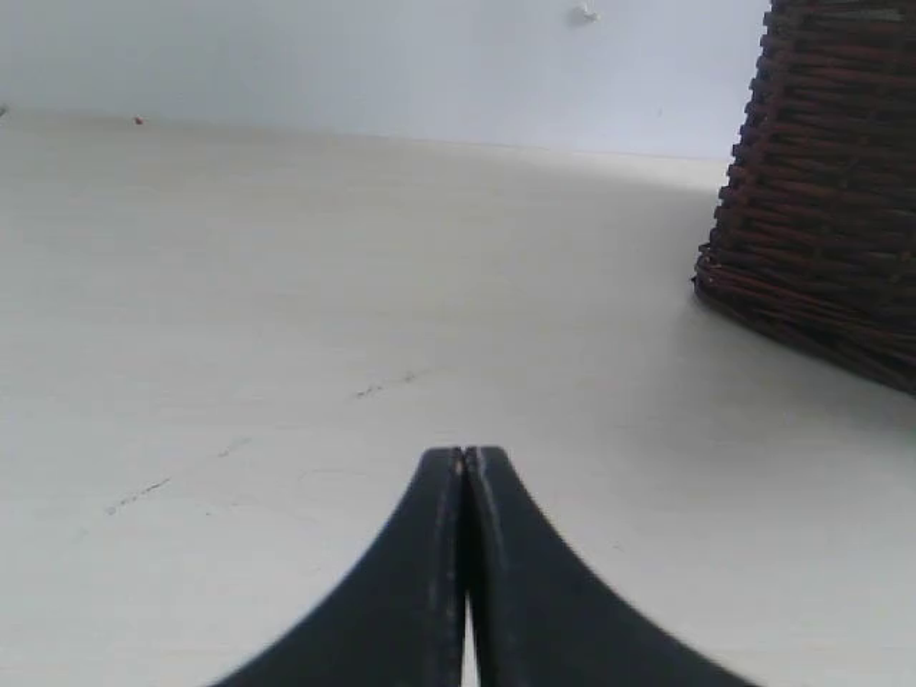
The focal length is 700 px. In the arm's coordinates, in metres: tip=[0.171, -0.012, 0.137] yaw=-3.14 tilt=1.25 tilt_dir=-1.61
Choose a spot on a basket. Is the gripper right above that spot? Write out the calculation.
Basket: pixel (832, 186)
Spot straight below the gripper: below the picture
Gap right in the picture ≈ 0.230 m
Gap up in the picture ≈ 0.301 m
Picture right, in the arm's axes = (cos(yaw), sin(yaw)) = (cos(-3.14), sin(-3.14)) = (-1.000, -0.002)
Picture up, in the arm's axes = (-sin(yaw), cos(yaw)) = (0.002, -1.000)
Move = gap right · picture right + gap up · picture up = 0.230 · (-1.000, -0.002) + 0.301 · (0.002, -1.000) = (-0.229, -0.301) m
New position = tip + move = (0.171, -0.012) + (-0.229, -0.301) = (-0.058, -0.313) m
Length of the move = √((-0.229)² + (-0.301)²) = 0.378 m
Lined up (within 0.02 m)? 0.378 ≥ 0.02, so no
